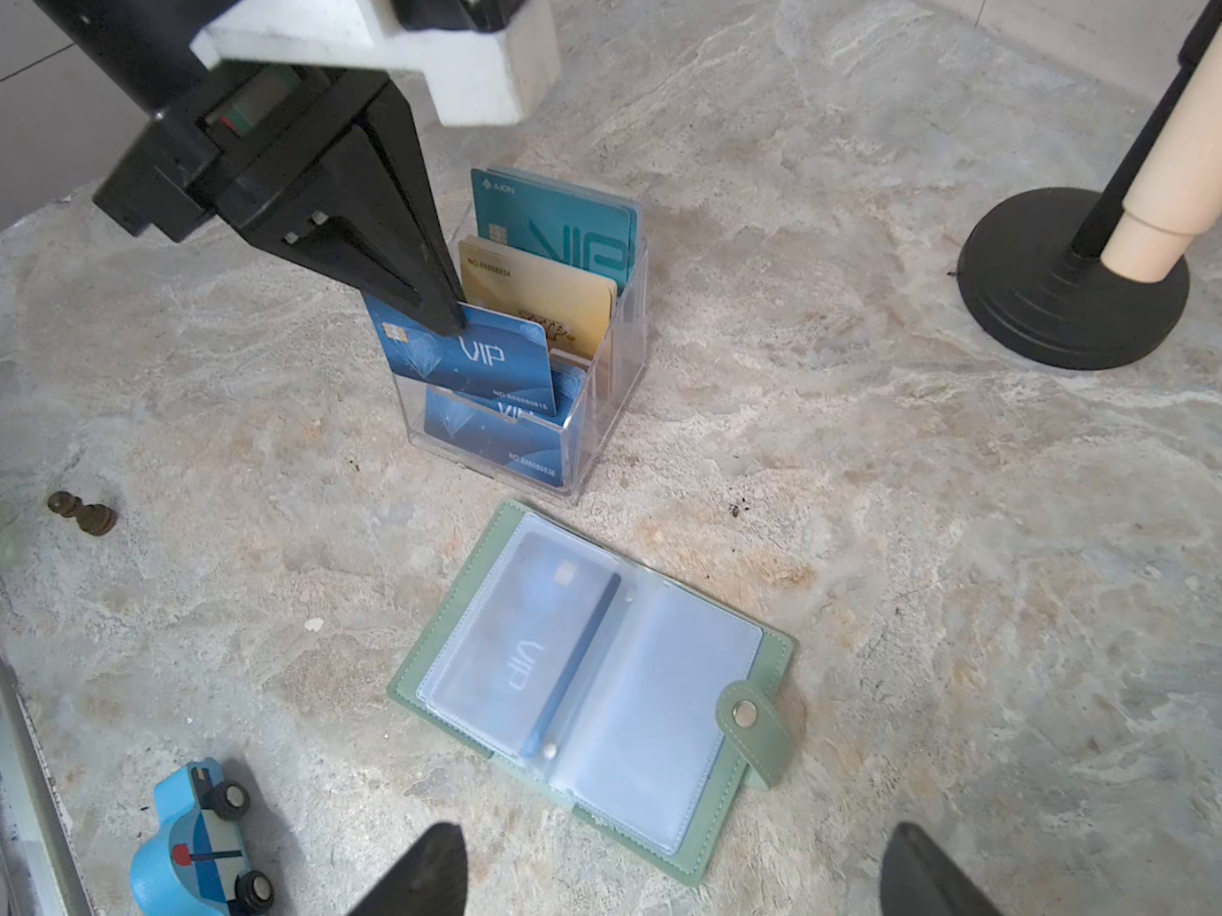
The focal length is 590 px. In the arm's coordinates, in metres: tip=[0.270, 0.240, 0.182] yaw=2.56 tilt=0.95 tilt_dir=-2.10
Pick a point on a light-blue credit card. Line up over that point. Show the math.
Light-blue credit card: at (521, 646)
Where the gripper would land: (684, 856)
Gap right in the picture ≈ -0.073 m
Gap up in the picture ≈ 0.080 m
Picture right, in the arm's axes = (cos(yaw), sin(yaw)) = (cos(2.56), sin(2.56)) = (-0.836, 0.549)
Picture up, in the arm's axes = (-sin(yaw), cos(yaw)) = (-0.549, -0.836)
Move = gap right * picture right + gap up * picture up = -0.073 * (-0.836, 0.549) + 0.080 * (-0.549, -0.836) = (0.017, -0.107) m
New position = tip + move = (0.270, 0.240) + (0.017, -0.107) = (0.287, 0.133) m
Length of the move = sqrt(0.017^2 + (-0.107)^2) = 0.108 m
Lined up to begin with (within 0.02 m)? 0.108 >= 0.02, so no
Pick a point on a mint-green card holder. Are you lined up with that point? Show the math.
Mint-green card holder: at (751, 754)
Where the gripper would land: (684, 856)
Gap right in the picture ≈ 0.027 m
Gap up in the picture ≈ 0.033 m
Picture right, in the arm's axes = (cos(yaw), sin(yaw)) = (cos(2.56), sin(2.56)) = (-0.836, 0.549)
Picture up, in the arm's axes = (-sin(yaw), cos(yaw)) = (-0.549, -0.836)
Move = gap right * picture right + gap up * picture up = 0.027 * (-0.836, 0.549) + 0.033 * (-0.549, -0.836) = (-0.041, -0.013) m
New position = tip + move = (0.270, 0.240) + (-0.041, -0.013) = (0.229, 0.227) m
Length of the move = sqrt((-0.041)^2 + (-0.013)^2) = 0.043 m
Lined up (within 0.02 m)? 0.043 >= 0.02, so no
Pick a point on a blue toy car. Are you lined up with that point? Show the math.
Blue toy car: at (201, 865)
Where the gripper would land: (684, 856)
Gap right in the picture ≈ -0.186 m
Gap up in the picture ≈ 0.000 m
Picture right, in the arm's axes = (cos(yaw), sin(yaw)) = (cos(2.56), sin(2.56)) = (-0.836, 0.549)
Picture up, in the arm's axes = (-sin(yaw), cos(yaw)) = (-0.549, -0.836)
Move = gap right * picture right + gap up * picture up = -0.186 * (-0.836, 0.549) + 0.000 * (-0.549, -0.836) = (0.155, -0.102) m
New position = tip + move = (0.270, 0.240) + (0.155, -0.102) = (0.425, 0.138) m
Length of the move = sqrt(0.155^2 + (-0.102)^2) = 0.186 m
Lined up (within 0.02 m)? 0.186 >= 0.02, so no
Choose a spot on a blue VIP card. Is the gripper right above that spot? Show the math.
Blue VIP card: at (475, 360)
Where the gripper would land: (684, 856)
Gap right in the picture ≈ -0.090 m
Gap up in the picture ≈ 0.188 m
Picture right, in the arm's axes = (cos(yaw), sin(yaw)) = (cos(2.56), sin(2.56)) = (-0.836, 0.549)
Picture up, in the arm's axes = (-sin(yaw), cos(yaw)) = (-0.549, -0.836)
Move = gap right * picture right + gap up * picture up = -0.090 * (-0.836, 0.549) + 0.188 * (-0.549, -0.836) = (-0.028, -0.207) m
New position = tip + move = (0.270, 0.240) + (-0.028, -0.207) = (0.242, 0.033) m
Length of the move = sqrt((-0.028)^2 + (-0.207)^2) = 0.209 m
Lined up (within 0.02 m)? 0.209 >= 0.02, so no
